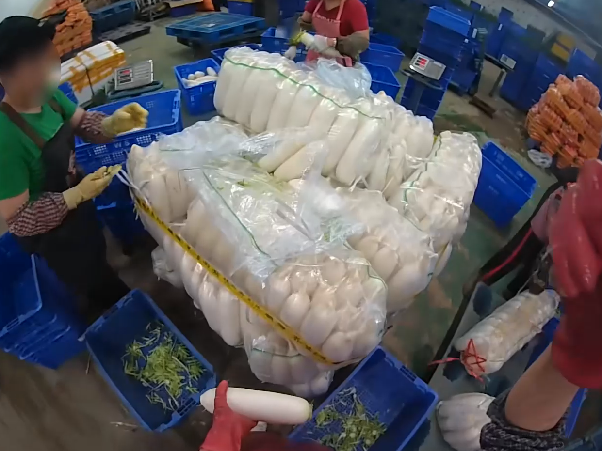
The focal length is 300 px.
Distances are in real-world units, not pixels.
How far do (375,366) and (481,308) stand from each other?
83.9cm

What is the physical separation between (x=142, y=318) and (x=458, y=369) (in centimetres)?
179.9

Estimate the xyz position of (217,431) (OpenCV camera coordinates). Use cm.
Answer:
(-15.0, 37.7, 43.3)

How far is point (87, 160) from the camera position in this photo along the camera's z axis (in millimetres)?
1265

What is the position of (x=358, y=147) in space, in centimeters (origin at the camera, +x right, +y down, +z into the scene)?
(18.4, -25.2, 92.0)

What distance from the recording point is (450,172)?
1.08 m

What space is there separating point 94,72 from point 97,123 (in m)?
2.85

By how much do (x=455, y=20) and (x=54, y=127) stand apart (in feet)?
9.99

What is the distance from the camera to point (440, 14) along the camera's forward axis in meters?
2.00

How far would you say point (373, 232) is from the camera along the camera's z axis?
0.82 metres

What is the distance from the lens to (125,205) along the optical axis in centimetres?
142.6

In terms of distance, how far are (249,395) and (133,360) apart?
111.5 centimetres

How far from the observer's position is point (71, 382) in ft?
3.58

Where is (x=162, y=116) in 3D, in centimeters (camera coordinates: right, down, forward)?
(-76.4, -61.4, 144.7)

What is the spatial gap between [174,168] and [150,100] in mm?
1076

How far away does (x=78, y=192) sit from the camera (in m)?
0.72

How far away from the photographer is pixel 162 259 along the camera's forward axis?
3.988ft

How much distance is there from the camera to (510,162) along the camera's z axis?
238.4 cm
